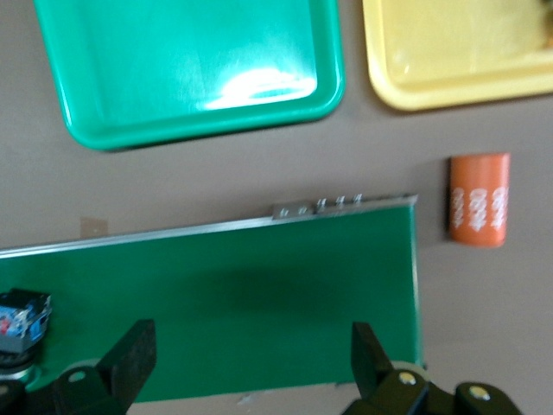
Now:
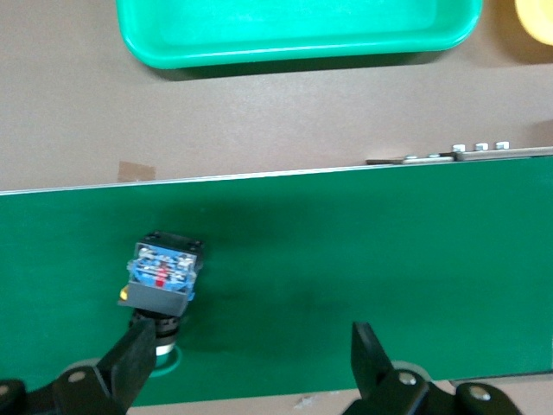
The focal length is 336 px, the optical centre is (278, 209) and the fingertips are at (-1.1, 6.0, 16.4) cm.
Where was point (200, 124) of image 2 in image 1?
[138, 185]
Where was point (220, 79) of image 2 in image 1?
[150, 150]
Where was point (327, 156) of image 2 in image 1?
[240, 205]
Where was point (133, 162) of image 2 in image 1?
[90, 217]
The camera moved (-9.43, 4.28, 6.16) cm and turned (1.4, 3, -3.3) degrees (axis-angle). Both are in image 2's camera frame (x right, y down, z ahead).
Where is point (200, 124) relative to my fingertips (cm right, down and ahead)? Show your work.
Match in image 1: (138, 185)
Lens distortion: small
With the camera's turn undone = (138, 185) rotated by (-1.4, -3, 3.3) degrees = (119, 184)
Shift in x = 119 - 200 = -81 px
Pixels from centre = 119 - 278 = -159 px
Depth = (focal length * move right - pixels from centre * move ahead) / shift = (336 * (-9.43) - (-159) * 6.16) / (-81) = (-3168.48 - (-979.44)) / (-81) = -2189.04 / (-81) = 27.0 cm
Right of the camera = (x - centre x) * depth / focal length = (200 - 278) * 27.0 / 336 = -6.3 cm
Down from the camera = (y - centre y) * depth / focal length = (124 - 209) * 27.0 / 336 = -6.8 cm
From the fingertips = (right, down, depth) - fingertips = (-6.3, -6.8, 27.0) - (-1.1, 6.0, 16.4) = (-5.2, -12.8, 10.6) cm
Between the fingers? no
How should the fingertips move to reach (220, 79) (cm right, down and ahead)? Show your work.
Match in image 1: (150, 150)
Lens distortion: small
With the camera's turn undone = (150, 150) rotated by (-1.4, -3, 3.3) degrees = (134, 149)
Shift in x = 134 - 220 = -86 px
Pixels from centre = 134 - 278 = -144 px
Depth = (focal length * move right - pixels from centre * move ahead) / shift = (336 * (-9.43) - (-144) * 6.16) / (-86) = (-3168.48 - (-887.04)) / (-86) = -2281.44 / (-86) = 26.5 cm
Right of the camera = (x - centre x) * depth / focal length = (220 - 278) * 26.5 / 336 = -4.6 cm
Down from the camera = (y - centre y) * depth / focal length = (79 - 209) * 26.5 / 336 = -10.3 cm
From the fingertips = (right, down, depth) - fingertips = (-4.6, -10.3, 26.5) - (-1.1, 6.0, 16.4) = (-3.5, -16.3, 10.1) cm
Between the fingers? no
